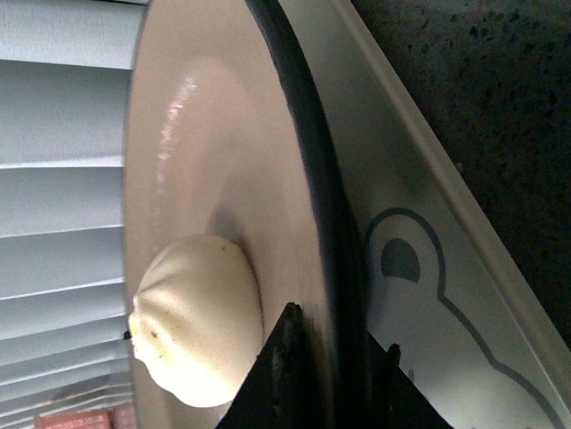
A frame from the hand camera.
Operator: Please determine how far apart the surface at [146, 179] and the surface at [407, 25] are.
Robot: ~15.5 centimetres
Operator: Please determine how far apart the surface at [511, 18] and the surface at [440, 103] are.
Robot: ~2.6 centimetres
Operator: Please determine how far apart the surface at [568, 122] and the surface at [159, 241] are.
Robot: ~19.4 centimetres
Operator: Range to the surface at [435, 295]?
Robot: ~12.1 centimetres
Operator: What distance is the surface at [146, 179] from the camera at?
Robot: ~23.2 centimetres
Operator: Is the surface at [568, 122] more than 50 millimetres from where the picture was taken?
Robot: yes
